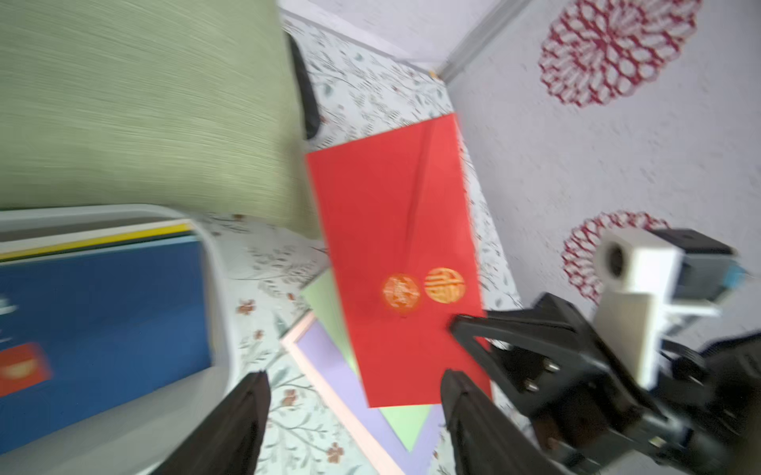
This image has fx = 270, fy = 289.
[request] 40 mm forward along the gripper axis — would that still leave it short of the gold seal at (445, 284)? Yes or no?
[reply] Yes.
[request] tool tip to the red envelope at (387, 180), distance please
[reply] 11.9 cm.
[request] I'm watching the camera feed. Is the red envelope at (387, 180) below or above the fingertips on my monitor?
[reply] Above.
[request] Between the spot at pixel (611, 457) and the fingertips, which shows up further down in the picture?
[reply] The spot at pixel (611, 457).
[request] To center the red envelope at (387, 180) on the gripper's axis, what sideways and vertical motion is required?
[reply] Right 1.6 cm, up 3.9 cm.
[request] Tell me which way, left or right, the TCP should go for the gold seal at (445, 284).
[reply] Right.
